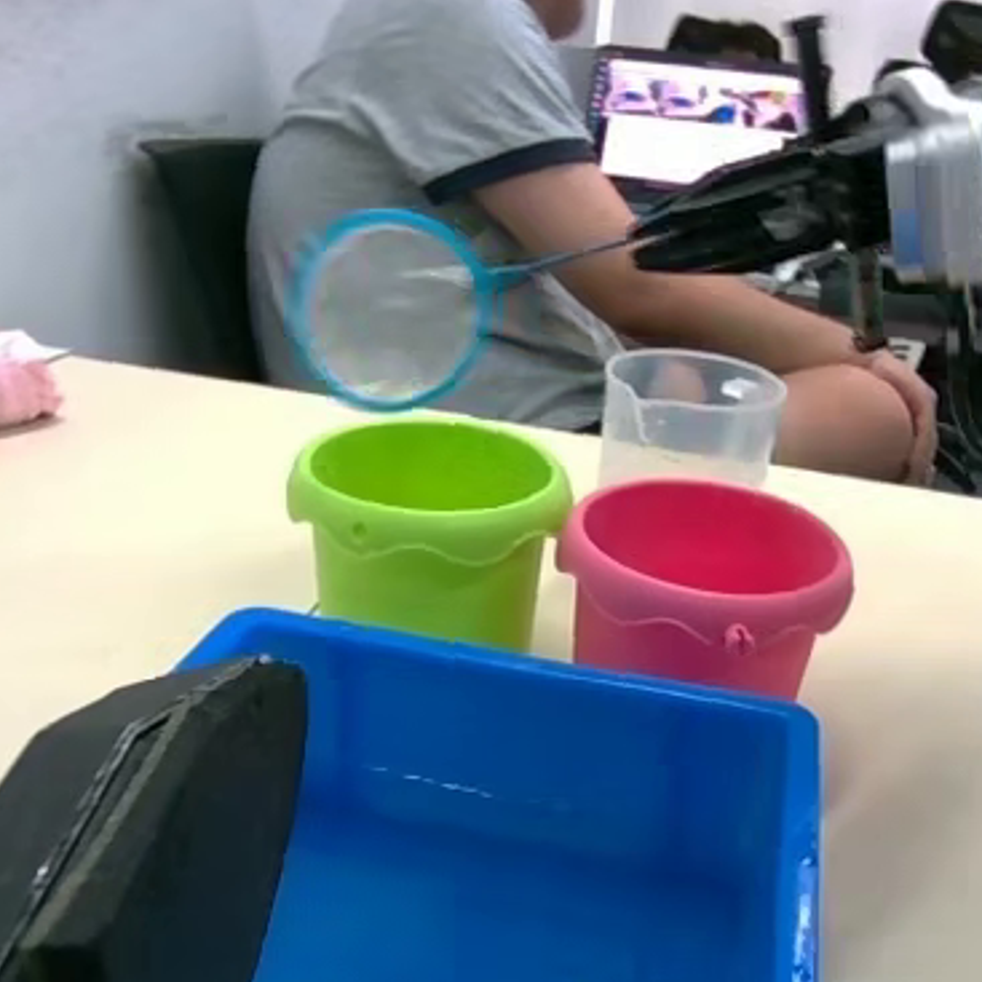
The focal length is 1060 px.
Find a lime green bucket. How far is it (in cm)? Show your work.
Position in the image: (426, 576)
Edges: (289, 496), (541, 547)
Size in the image = √((541 - 289)² + (547 - 496)²) = 257 px
True size ≈ 10.6 cm
Distance = focal length · true size / size in the image = 1060 · 10.6 / 257 = 43.7 cm
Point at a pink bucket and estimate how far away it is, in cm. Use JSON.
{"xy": [729, 557], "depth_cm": 48.3}
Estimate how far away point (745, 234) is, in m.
0.416
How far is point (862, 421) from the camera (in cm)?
90.8
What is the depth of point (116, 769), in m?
0.070
